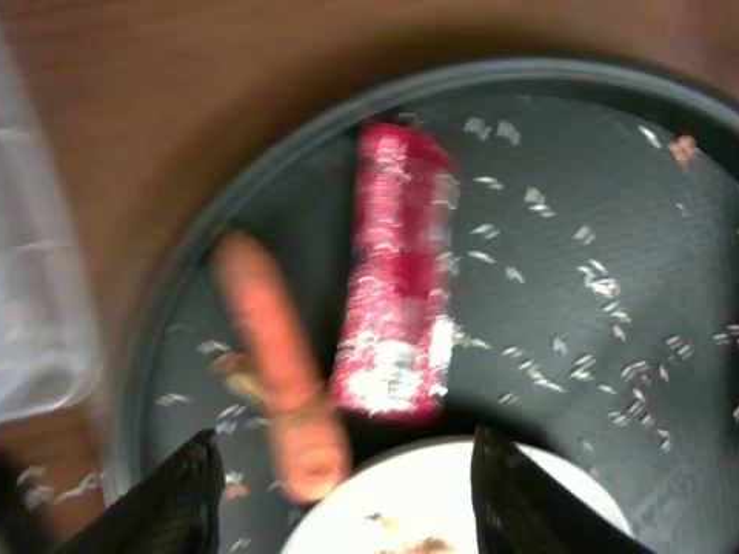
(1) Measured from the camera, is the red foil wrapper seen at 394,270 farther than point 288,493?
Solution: no
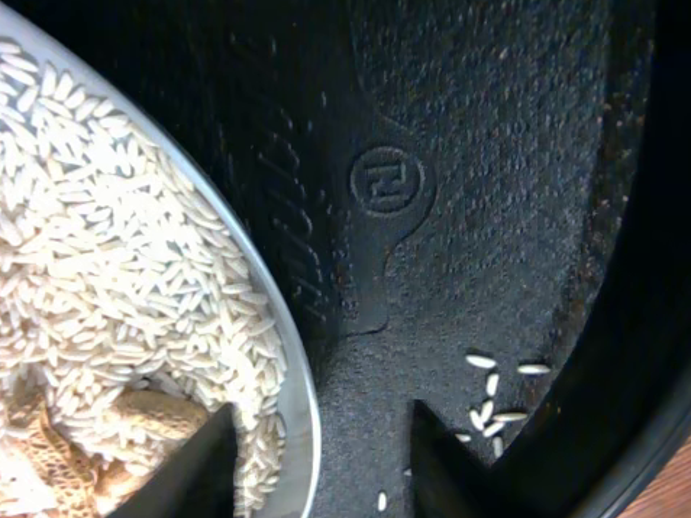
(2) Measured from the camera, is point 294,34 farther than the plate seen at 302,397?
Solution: no
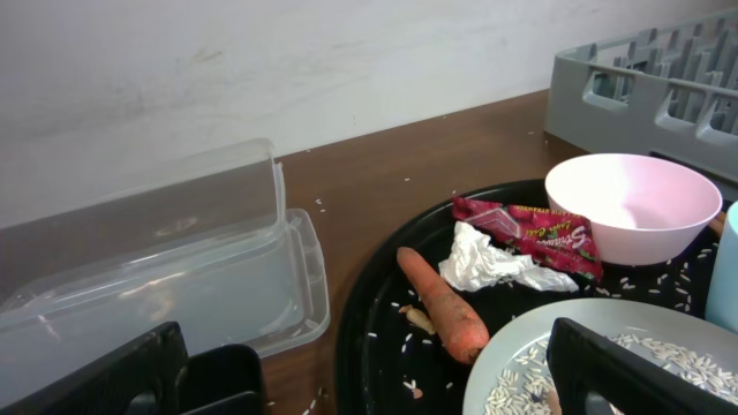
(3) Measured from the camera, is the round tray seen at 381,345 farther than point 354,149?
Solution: no
